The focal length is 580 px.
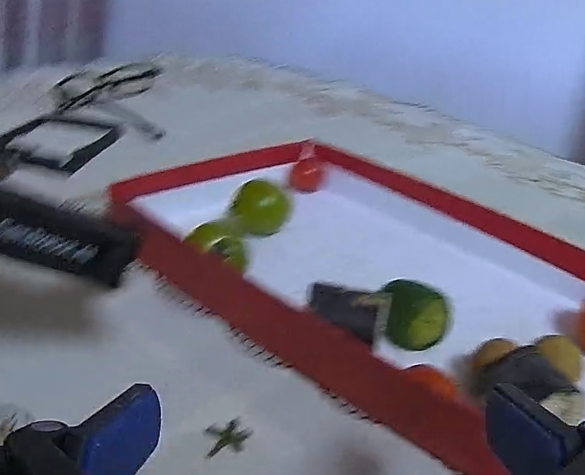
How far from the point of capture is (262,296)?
9.59 inches

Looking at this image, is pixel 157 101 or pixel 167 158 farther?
pixel 157 101

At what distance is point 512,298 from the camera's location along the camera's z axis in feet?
1.082

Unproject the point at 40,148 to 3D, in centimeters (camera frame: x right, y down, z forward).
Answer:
(-20.9, -7.5, 44.9)

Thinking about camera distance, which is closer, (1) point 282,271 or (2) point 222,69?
(1) point 282,271

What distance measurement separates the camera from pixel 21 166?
1.346 feet

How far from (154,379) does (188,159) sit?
0.267m

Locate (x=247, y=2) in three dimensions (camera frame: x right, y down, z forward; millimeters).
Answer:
(-101, -501, 1176)

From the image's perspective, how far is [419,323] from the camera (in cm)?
26.5

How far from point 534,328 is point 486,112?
797mm

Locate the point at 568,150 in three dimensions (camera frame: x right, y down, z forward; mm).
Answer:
(496, -160, 962)

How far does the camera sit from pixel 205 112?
0.613 meters

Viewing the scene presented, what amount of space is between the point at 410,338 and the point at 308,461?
89 mm

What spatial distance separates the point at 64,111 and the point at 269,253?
1.100ft

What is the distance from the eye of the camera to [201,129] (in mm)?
549

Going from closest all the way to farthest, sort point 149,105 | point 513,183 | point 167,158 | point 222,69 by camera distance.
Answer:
point 167,158 → point 513,183 → point 149,105 → point 222,69

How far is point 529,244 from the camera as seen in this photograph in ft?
1.156

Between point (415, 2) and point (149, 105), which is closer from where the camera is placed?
point (149, 105)

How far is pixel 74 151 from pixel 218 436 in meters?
0.301

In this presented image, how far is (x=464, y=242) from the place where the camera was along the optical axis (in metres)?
0.376

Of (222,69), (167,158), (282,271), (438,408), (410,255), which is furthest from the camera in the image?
(222,69)

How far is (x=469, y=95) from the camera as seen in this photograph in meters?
1.022

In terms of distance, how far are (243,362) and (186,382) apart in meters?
0.028
